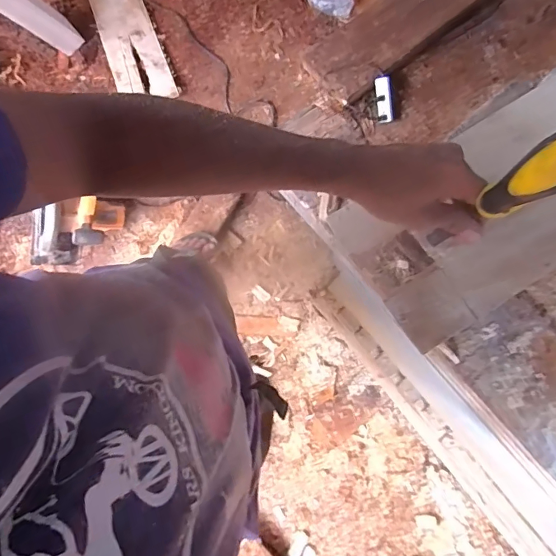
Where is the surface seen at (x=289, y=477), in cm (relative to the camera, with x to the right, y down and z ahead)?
(2.6, 52.8, 126.1)

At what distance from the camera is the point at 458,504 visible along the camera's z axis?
1.262 metres

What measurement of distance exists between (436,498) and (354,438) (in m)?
0.246

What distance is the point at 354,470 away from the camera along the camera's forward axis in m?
1.272

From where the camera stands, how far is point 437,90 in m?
1.448

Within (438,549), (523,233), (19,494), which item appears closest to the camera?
(19,494)

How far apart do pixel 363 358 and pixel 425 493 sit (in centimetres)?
37.1

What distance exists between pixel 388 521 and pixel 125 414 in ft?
3.890

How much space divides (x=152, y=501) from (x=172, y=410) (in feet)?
0.187

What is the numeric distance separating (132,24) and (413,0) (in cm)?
94.1

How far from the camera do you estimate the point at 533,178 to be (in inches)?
11.26

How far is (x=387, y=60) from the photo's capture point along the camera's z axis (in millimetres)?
1341

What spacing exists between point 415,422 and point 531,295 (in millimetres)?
817

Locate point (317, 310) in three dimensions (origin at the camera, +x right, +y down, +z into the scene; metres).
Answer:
(0.112, 0.087, 1.316)

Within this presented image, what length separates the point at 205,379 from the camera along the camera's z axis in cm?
35.7

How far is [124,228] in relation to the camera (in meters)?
1.328

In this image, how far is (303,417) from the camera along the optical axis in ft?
4.183

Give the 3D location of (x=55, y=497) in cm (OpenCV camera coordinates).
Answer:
(-9.8, 9.5, 20.0)

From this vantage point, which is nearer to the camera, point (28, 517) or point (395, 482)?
point (28, 517)

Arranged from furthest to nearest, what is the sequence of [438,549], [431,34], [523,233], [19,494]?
[431,34] > [438,549] > [523,233] > [19,494]

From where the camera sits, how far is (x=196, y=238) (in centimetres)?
129.2

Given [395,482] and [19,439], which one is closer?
[19,439]

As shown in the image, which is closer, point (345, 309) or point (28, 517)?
point (28, 517)
